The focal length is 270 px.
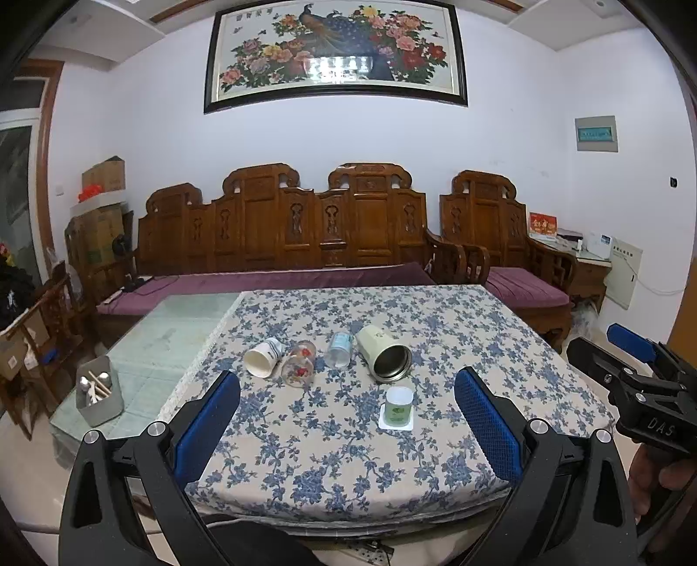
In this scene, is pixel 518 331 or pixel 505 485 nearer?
pixel 505 485

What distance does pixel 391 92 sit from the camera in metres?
1.357

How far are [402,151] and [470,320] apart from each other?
125.2cm

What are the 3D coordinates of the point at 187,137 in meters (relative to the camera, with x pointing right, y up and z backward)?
(-1.150, 1.136, -1.420)

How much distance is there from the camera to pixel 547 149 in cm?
142.9

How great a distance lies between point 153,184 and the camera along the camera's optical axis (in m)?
1.522

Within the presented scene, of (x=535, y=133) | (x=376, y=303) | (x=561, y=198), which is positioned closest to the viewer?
(x=376, y=303)

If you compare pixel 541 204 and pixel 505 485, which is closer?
pixel 505 485

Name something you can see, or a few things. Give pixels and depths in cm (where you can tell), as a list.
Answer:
- blue floral tablecloth (349, 457): 37.6 cm
- white paper cup (262, 357): 54.6 cm
- grey utensil holder (98, 392)
- carved wooden bench (283, 235): 162.7 cm
- clear plastic cup (339, 349)
- small green-and-white cup (397, 407): 41.5 cm

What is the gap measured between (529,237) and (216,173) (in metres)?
2.251

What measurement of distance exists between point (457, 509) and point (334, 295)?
78.8cm

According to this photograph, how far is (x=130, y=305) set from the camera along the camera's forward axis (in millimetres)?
1135

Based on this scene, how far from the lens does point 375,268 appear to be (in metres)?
1.573

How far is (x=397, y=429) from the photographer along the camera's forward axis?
42.9cm

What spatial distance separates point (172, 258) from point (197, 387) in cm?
152.7

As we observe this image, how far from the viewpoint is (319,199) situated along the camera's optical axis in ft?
5.223

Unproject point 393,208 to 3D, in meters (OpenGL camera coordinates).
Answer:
(0.283, 0.551, -1.607)

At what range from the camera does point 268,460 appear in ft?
1.195
